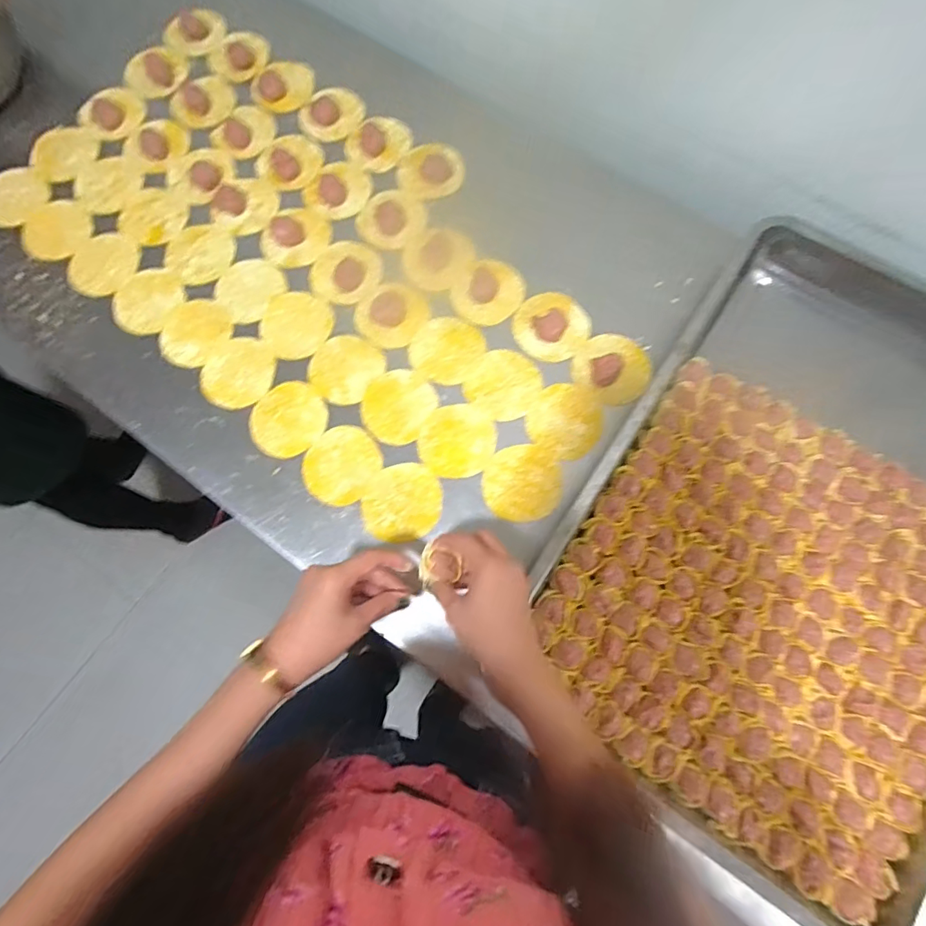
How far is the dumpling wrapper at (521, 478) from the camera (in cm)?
52.8
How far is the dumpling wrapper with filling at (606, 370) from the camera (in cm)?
55.3
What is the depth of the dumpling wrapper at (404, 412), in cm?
55.4
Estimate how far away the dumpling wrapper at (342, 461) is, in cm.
53.9
